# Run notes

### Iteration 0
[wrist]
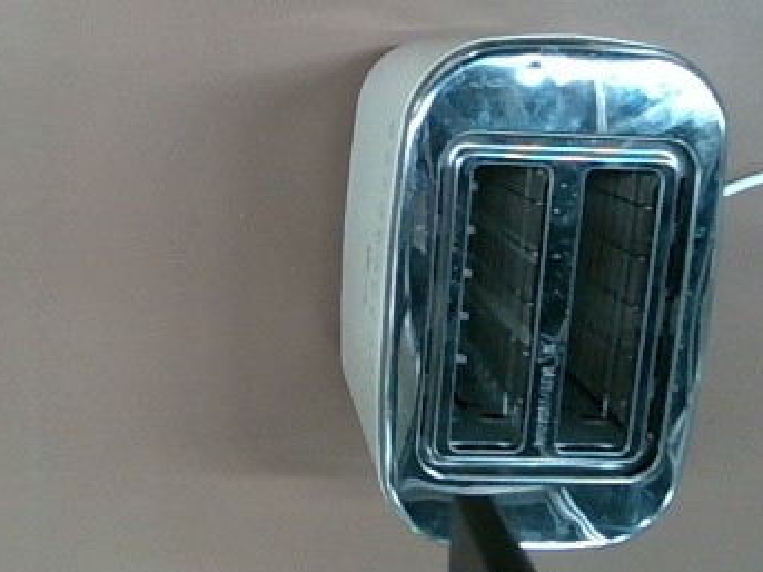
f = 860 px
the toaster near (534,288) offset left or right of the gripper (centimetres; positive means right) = 14.1
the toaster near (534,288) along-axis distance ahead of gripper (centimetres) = 23.7

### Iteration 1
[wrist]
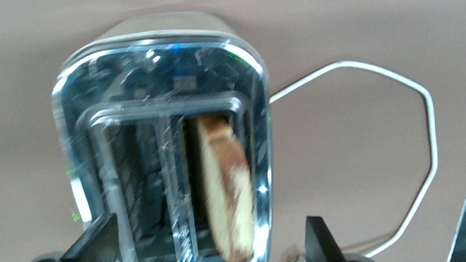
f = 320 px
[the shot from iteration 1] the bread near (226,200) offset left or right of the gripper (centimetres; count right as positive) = 0.5
